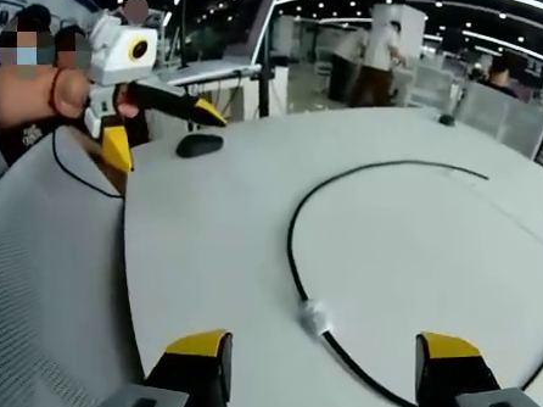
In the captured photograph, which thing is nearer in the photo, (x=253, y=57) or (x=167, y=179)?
(x=167, y=179)

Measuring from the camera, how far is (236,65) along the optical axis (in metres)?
0.61

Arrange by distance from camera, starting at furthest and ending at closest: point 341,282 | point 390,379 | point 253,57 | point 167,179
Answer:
point 253,57, point 167,179, point 341,282, point 390,379

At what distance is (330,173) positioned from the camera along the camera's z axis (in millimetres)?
433

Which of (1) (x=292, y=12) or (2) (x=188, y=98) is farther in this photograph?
(1) (x=292, y=12)

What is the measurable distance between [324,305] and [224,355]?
15.6cm

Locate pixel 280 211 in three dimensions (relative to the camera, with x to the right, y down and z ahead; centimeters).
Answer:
(1.2, 1.1, 34.6)

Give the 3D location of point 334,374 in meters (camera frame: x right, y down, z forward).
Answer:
(0.044, 0.135, 0.167)

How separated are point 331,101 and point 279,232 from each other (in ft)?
13.26

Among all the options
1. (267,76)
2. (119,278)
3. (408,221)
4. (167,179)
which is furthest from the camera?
(267,76)

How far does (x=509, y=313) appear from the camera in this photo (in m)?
0.18

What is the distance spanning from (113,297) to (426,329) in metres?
0.33

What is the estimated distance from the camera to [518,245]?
0.26 m

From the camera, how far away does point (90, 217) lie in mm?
286

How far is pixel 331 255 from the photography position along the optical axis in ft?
0.91

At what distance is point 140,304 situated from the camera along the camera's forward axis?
0.23 metres

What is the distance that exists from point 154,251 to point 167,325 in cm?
10.5

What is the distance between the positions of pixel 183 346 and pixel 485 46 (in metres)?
6.00

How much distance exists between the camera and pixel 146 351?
183 mm

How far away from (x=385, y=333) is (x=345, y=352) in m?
0.04

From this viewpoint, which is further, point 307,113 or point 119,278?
point 307,113

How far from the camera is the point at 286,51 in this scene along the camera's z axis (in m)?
4.88

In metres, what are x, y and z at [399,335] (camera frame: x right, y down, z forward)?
(0.111, 0.119, 0.189)
